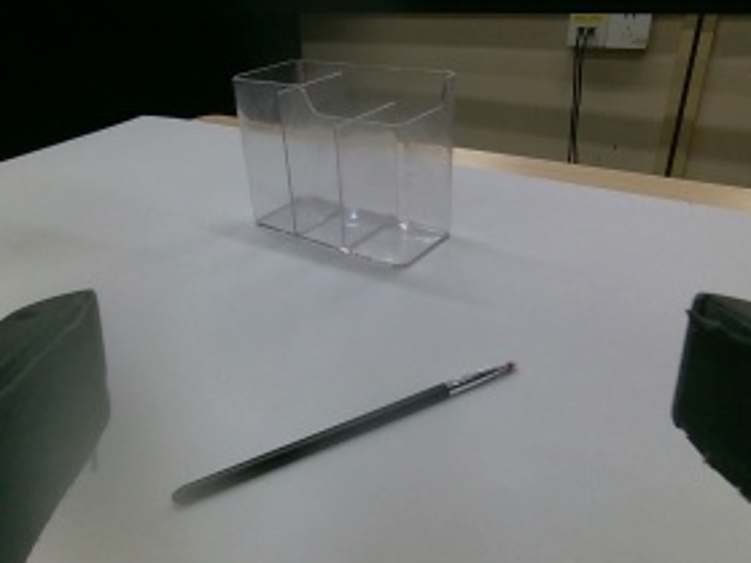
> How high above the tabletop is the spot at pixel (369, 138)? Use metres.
0.077 m
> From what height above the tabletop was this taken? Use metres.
0.164 m
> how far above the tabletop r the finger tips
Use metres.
0.104 m
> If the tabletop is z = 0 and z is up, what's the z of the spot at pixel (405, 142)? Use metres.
0.075 m
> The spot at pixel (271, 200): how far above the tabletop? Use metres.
0.024 m
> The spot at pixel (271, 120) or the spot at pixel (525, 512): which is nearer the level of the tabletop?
The spot at pixel (525, 512)
